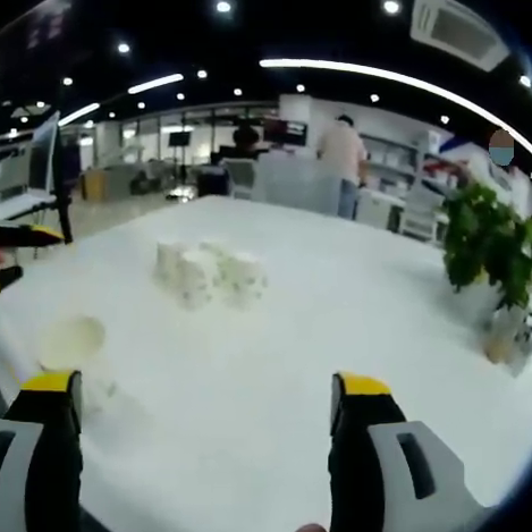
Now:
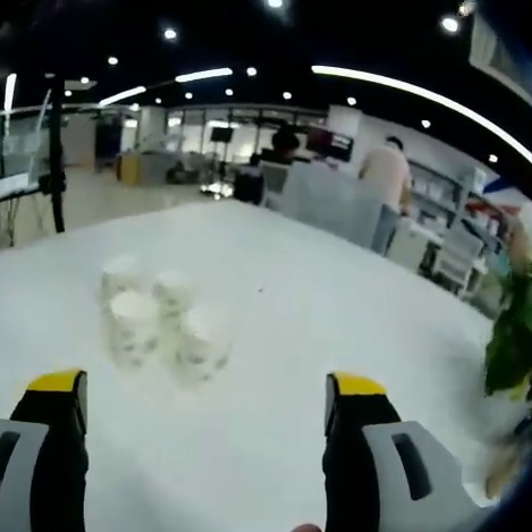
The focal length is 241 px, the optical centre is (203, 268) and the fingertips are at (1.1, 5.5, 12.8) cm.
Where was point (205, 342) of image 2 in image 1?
[255, 263]
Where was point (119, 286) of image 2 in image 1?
[176, 252]
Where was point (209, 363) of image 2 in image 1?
[259, 283]
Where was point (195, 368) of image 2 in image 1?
[249, 288]
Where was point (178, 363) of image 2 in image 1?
[236, 290]
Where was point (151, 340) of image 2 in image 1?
[214, 279]
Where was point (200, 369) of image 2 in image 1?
[253, 289]
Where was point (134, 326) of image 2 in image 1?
[204, 268]
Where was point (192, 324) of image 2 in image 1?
[243, 257]
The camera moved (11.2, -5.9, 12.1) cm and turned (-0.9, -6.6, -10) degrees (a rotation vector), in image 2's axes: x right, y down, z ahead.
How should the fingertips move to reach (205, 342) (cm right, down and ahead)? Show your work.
Same point in image 1: (255, 263)
Lens distortion: small
Without the rotation = (255, 263) rotated by (0.9, 6.6, 10) degrees = (285, 271)
Disparity in x = 285 - 205 = 80 px
Pixels from centre = 285 - 203 = 82 px
Depth = (focal length * move right - pixels from centre * move ahead) / disparity = (241 * 11.2 - 82 * 12.1) / 80 = (2699.2 - 992.2) / 80 = 1707 / 80 = 21.3 cm
Right of the camera = (x - centre x) * depth / focal length = (205 - 203) * 21.3 / 241 = 0.2 cm
Down from the camera = (y - centre y) * depth / focal length = (342 - 268) * 21.3 / 241 = 6.5 cm
From the fingertips = (right, down, depth) - fingertips = (0.2, 6.5, 21.3) - (1.1, 5.5, 12.8) = (-0.9, 1.0, 8.5) cm
Is that point where the fingertips would close? no
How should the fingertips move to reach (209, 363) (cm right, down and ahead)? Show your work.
Same point in image 1: (259, 283)
Lens distortion: small
Without the rotation = (259, 283) rotated by (0.9, 6.6, 10) degrees = (286, 292)
Disparity in x = 286 - 209 = 77 px
Pixels from centre = 286 - 203 = 83 px
Depth = (focal length * move right - pixels from centre * move ahead) / disparity = (241 * 11.2 - 83 * 12.1) / 77 = (2699.2 - 1004.3) / 77 = 1694.9 / 77 = 22.0 cm
Right of the camera ≈ 0.5 cm
Down from the camera ≈ 9.2 cm
From the fingertips = (right, down, depth) - fingertips = (0.5, 9.2, 22.0) - (1.1, 5.5, 12.8) = (-0.6, 3.7, 9.2) cm
Is that point where the fingertips would close? no
